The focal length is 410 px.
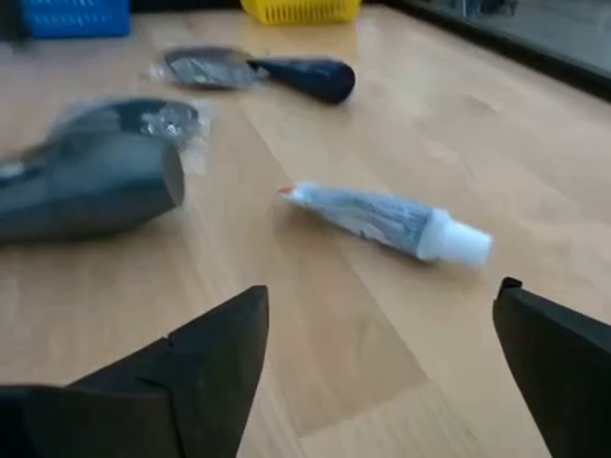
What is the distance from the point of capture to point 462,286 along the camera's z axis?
174 mm

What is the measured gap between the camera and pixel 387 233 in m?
0.178

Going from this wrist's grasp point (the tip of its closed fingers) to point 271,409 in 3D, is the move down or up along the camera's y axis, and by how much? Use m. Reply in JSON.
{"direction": "down", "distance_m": 0.037}

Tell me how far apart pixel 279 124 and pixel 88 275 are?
0.540 ft

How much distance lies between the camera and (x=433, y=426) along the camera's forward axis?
12.7cm

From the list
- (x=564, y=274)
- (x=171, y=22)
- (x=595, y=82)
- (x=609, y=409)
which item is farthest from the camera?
(x=171, y=22)

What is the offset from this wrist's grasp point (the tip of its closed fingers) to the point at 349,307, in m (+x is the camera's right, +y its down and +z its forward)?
(-0.002, 0.012, 0.057)

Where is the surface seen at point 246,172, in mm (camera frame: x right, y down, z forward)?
(-33, -32, 243)

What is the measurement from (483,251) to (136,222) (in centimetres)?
14.2

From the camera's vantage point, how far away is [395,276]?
179 millimetres

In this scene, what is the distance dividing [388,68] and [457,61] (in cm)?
8.7

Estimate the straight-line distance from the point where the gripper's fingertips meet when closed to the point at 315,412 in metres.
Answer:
0.048

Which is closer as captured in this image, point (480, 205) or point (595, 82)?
point (480, 205)

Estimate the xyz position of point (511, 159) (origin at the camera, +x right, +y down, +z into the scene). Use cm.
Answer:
(13.6, -4.6, 26.5)

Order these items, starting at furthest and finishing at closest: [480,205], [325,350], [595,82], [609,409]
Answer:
[595,82]
[480,205]
[325,350]
[609,409]

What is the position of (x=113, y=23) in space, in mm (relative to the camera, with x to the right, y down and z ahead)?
(-190, -205, 433)

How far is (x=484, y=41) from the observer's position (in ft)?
1.550

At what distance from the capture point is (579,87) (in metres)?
0.375

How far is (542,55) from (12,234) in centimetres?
46.3

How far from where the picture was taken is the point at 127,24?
1.448 feet

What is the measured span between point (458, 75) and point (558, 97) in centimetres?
9.2

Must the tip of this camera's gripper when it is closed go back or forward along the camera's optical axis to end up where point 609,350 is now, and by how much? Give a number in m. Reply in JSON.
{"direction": "back", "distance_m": 0.043}

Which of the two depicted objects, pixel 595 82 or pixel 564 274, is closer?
pixel 564 274

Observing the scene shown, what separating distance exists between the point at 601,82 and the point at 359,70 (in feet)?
0.727

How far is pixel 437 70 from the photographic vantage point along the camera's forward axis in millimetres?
403

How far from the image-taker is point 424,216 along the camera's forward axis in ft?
0.554

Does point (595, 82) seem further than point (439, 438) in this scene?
Yes
